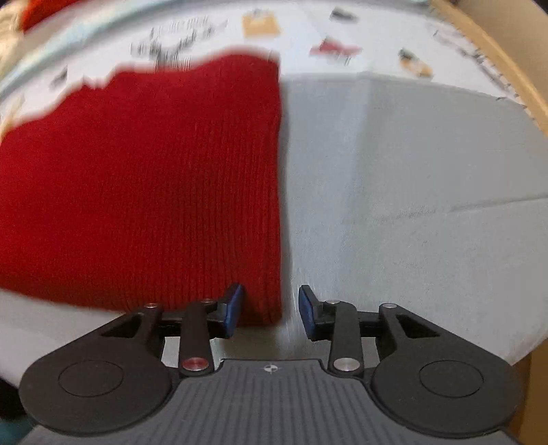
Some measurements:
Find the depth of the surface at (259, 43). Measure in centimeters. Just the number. 29.5
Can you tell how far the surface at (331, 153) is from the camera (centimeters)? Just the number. 21.7
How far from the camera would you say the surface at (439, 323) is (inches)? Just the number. 6.4
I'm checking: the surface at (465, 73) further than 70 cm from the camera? Nope
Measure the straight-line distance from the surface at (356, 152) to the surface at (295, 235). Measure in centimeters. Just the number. 9.9
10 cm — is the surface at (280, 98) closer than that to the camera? Nope
